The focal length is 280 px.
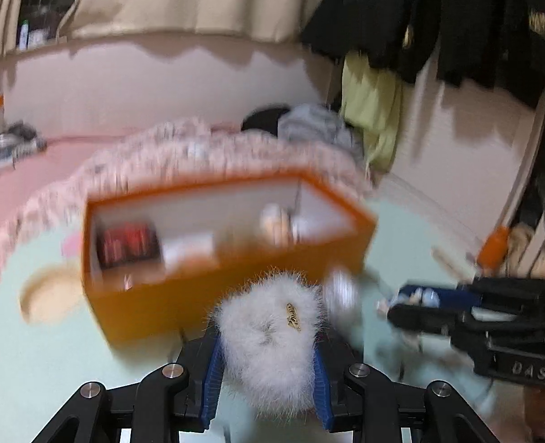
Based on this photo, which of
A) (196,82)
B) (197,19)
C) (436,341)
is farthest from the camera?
(196,82)

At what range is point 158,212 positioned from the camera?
0.837 ft

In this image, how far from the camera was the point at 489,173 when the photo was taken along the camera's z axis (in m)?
0.66

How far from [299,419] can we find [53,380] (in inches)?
6.76

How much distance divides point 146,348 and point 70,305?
0.09 m

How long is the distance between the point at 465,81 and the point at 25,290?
1160 mm

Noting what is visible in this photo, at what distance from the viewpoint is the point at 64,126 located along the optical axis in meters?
1.10

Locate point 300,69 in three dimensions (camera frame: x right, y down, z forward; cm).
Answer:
(16.2, -84.6, 137.5)

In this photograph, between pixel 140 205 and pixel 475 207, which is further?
pixel 475 207

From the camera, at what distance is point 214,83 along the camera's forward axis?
4.217 ft

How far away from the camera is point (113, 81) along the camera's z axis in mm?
1099

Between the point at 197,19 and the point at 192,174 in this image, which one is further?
the point at 197,19

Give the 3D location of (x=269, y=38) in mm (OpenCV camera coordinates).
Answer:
(-5, -939, 1194)

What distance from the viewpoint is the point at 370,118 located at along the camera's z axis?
3.372 feet

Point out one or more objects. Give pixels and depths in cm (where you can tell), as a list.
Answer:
- mint-green table (39,373): 12.1 cm
- furry hair tie (269,342)

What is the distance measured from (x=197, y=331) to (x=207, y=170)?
0.49 meters

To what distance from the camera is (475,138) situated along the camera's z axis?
2.281 ft

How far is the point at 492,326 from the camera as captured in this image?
0.326 ft
